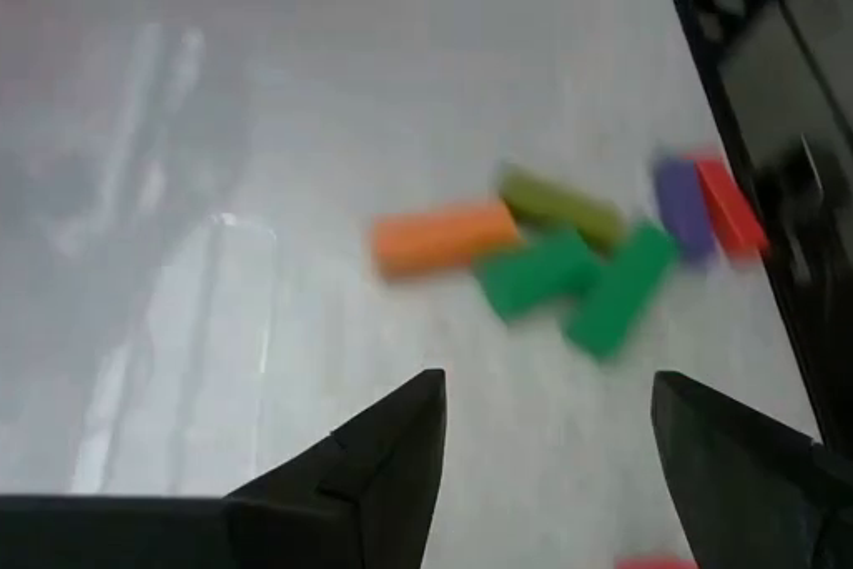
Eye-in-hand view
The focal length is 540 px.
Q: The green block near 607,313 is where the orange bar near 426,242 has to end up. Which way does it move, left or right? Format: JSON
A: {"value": "right"}
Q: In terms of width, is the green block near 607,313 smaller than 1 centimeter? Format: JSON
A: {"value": false}
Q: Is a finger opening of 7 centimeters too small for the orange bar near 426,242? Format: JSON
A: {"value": false}
